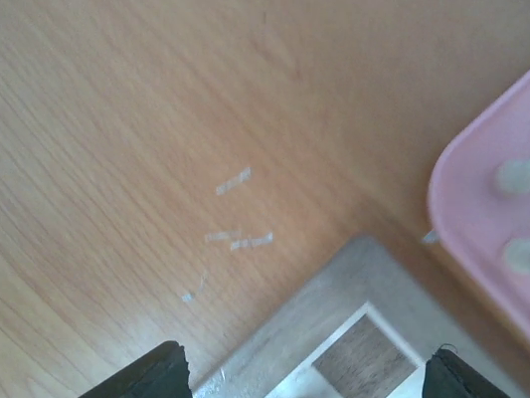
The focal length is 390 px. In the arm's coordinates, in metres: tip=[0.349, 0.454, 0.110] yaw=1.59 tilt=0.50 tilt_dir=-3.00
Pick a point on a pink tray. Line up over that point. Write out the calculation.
Pink tray: at (475, 220)
Spot straight below the gripper: (319, 322)
Error right in the picture ≈ 0.069 m
Error up in the picture ≈ 0.044 m
Picture right, in the arm's axes = (cos(yaw), sin(yaw)) = (cos(1.59), sin(1.59)) = (-0.019, 1.000)
Picture up, in the arm's axes = (-sin(yaw), cos(yaw)) = (-1.000, -0.019)
Move = error right * picture right + error up * picture up = 0.069 * (-0.019, 1.000) + 0.044 * (-1.000, -0.019) = (-0.045, 0.068) m
New position = tip + move = (0.349, 0.454) + (-0.045, 0.068) = (0.304, 0.522) m
Distance to move = sqrt((-0.045)^2 + 0.068^2) = 0.082 m
Lined up already (within 0.02 m)? 0.082 >= 0.02, so no
